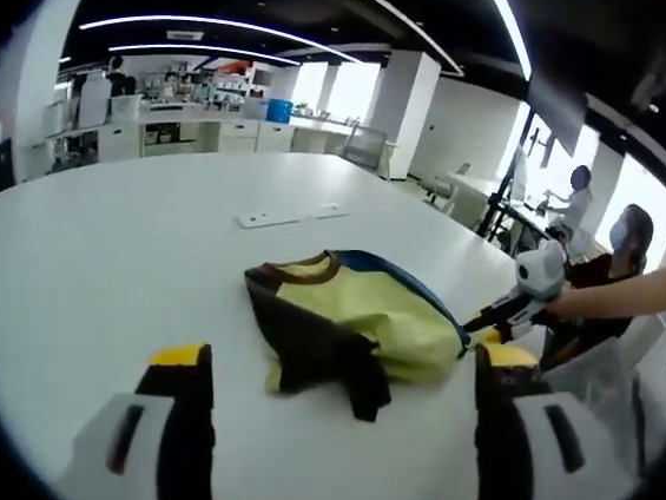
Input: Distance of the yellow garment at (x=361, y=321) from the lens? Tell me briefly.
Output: The depth of the yellow garment at (x=361, y=321) is 27 centimetres.
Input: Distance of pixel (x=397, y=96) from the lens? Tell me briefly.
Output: The depth of pixel (x=397, y=96) is 389 centimetres.
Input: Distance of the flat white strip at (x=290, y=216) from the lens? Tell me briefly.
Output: The depth of the flat white strip at (x=290, y=216) is 56 centimetres.
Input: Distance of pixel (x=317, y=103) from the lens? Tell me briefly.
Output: The depth of pixel (x=317, y=103) is 609 centimetres.
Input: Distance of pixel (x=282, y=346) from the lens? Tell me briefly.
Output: The depth of pixel (x=282, y=346) is 24 centimetres.
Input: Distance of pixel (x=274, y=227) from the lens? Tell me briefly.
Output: The depth of pixel (x=274, y=227) is 51 centimetres.
